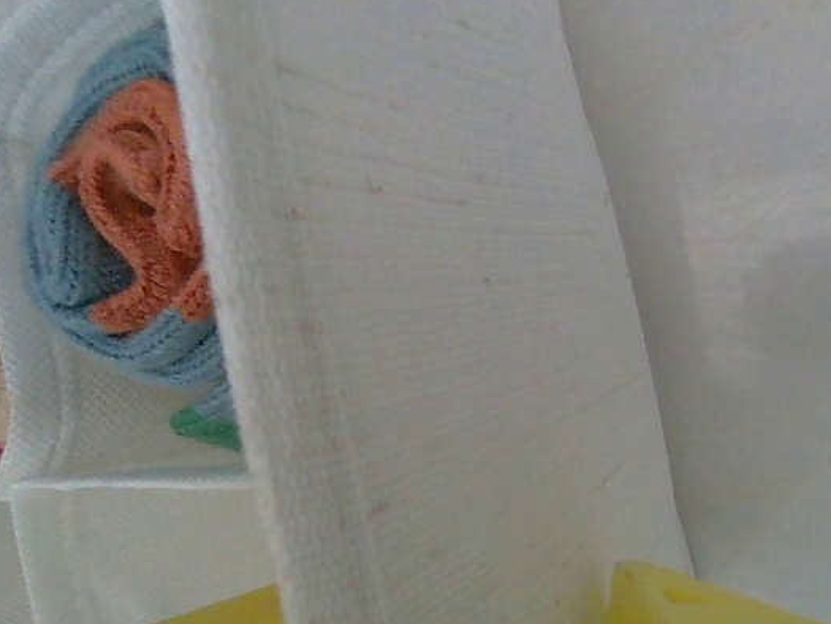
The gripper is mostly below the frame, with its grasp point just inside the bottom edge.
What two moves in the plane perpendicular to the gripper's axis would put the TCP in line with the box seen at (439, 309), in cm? left: 0.6 centimetres; up: 5.0 centimetres
